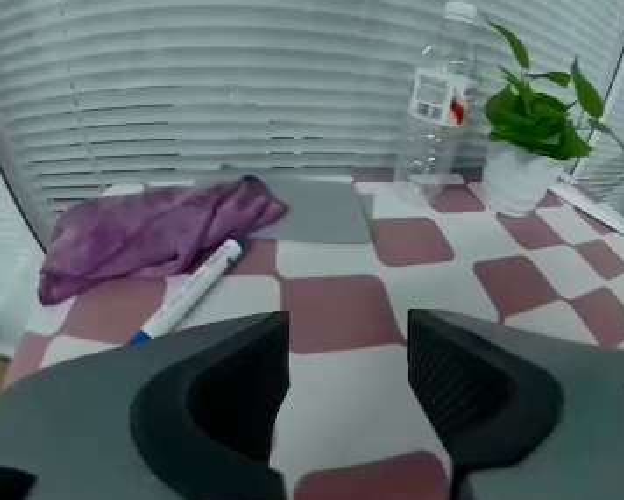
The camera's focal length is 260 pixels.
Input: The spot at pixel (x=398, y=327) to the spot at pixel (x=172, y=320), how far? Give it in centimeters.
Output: 16.6 centimeters
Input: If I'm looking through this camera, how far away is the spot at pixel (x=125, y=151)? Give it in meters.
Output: 0.311 meters
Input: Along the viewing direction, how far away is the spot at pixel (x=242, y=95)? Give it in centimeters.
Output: 28.1 centimeters
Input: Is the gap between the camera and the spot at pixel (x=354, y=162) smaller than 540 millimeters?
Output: yes
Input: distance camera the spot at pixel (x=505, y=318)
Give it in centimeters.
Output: 19.7 centimeters
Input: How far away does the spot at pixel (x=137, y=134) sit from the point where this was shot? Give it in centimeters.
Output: 29.7 centimeters
